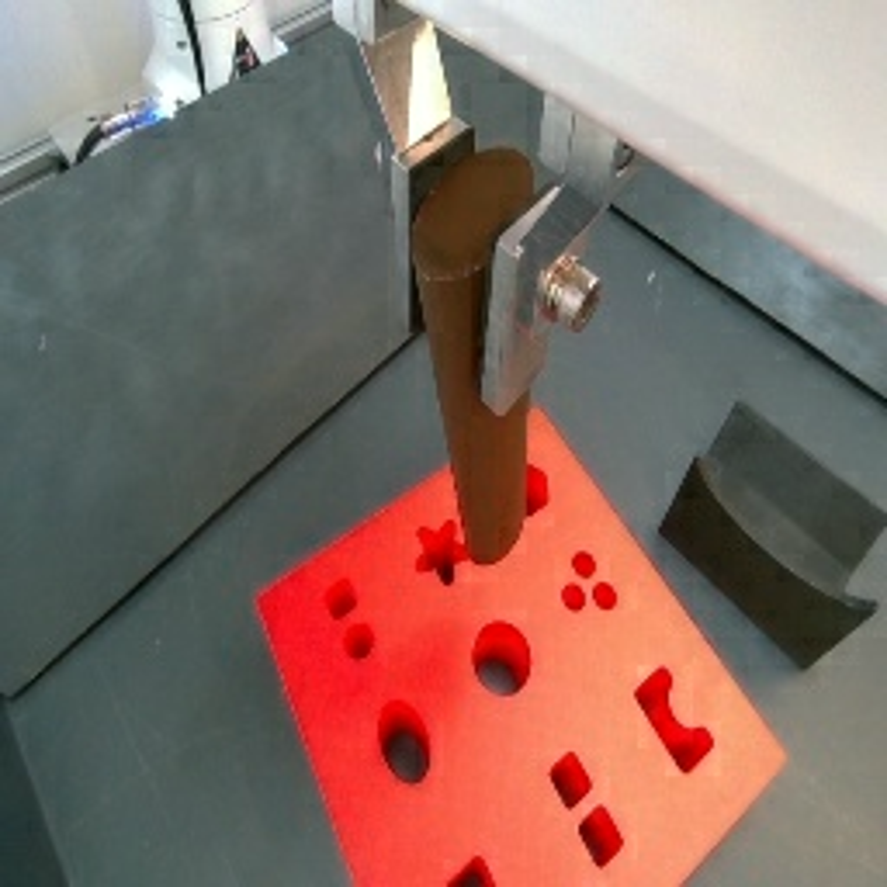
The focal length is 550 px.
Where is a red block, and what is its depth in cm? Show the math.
Position in the image: (552, 712)
Endpoints: (338, 826), (674, 599)
Size in the image = √((674 - 338)² + (826 - 599)²) = 405 px
True size ≈ 22.5 cm
Depth = focal length × true size / size in the image = 550 × 22.5 / 405 = 30.6 cm
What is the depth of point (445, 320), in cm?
12.6
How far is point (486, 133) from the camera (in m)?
0.539
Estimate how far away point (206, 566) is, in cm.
40.9
